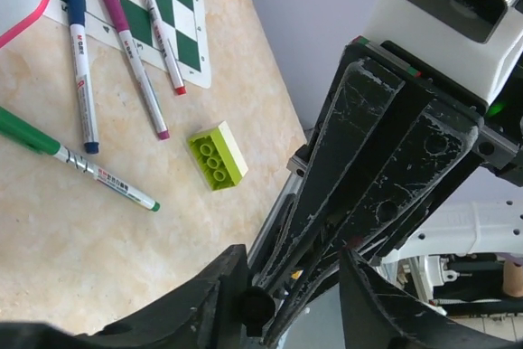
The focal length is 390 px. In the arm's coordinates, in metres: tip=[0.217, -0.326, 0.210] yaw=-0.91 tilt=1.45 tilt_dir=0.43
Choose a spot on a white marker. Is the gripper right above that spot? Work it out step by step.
White marker: at (167, 52)
Where the gripper would land: (5, 304)
Error right in the picture ≈ 0.068 m
Error up in the picture ≈ 0.263 m
Picture right, in the arm's axes = (cos(yaw), sin(yaw)) = (cos(-0.91), sin(-0.91)) = (0.614, -0.790)
Picture up, in the arm's axes = (-sin(yaw), cos(yaw)) = (0.790, 0.614)
Move = error right × picture right + error up × picture up = 0.068 × (0.614, -0.790) + 0.263 × (0.790, 0.614) = (0.250, 0.108) m
Target = tip + move = (0.217, -0.326) + (0.250, 0.108) = (0.467, -0.218) m
Length of the move = √(0.250² + 0.108²) = 0.272 m
Lined up (within 0.02 m)? 0.272 ≥ 0.02, so no
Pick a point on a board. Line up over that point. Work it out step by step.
Board: at (191, 62)
Where the gripper would land: (5, 304)
Error right in the picture ≈ 0.108 m
Error up in the picture ≈ 0.289 m
Picture right, in the arm's axes = (cos(yaw), sin(yaw)) = (cos(-0.91), sin(-0.91)) = (0.614, -0.790)
Picture up, in the arm's axes = (-sin(yaw), cos(yaw)) = (0.790, 0.614)
Move = error right × picture right + error up × picture up = 0.108 × (0.614, -0.790) + 0.289 × (0.790, 0.614) = (0.295, 0.092) m
Target = tip + move = (0.217, -0.326) + (0.295, 0.092) = (0.512, -0.234) m
Length of the move = √(0.295² + 0.092²) = 0.309 m
Lined up to begin with (within 0.02 m)? 0.309 ≥ 0.02, so no
